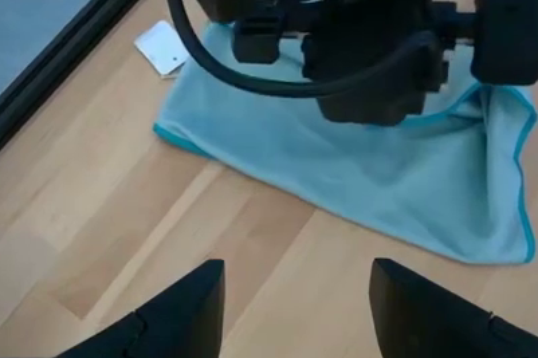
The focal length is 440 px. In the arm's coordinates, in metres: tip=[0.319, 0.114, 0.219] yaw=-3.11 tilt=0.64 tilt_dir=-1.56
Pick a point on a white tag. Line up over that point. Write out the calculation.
White tag: at (160, 48)
Going straight down, the gripper lands at: (270, 317)
Gap right in the picture ≈ -0.094 m
Gap up in the picture ≈ 0.225 m
Picture right, in the arm's axes = (cos(yaw), sin(yaw)) = (cos(-3.11), sin(-3.11)) = (-1.000, -0.032)
Picture up, in the arm's axes = (-sin(yaw), cos(yaw)) = (0.032, -1.000)
Move = gap right · picture right + gap up · picture up = -0.094 · (-1.000, -0.032) + 0.225 · (0.032, -1.000) = (0.101, -0.222) m
Goal = tip + move = (0.319, 0.114) + (0.101, -0.222) = (0.420, -0.108) m
Length of the move = √(0.101² + (-0.222)²) = 0.244 m
Lined up to begin with (within 0.02 m)? 0.244 ≥ 0.02, so no
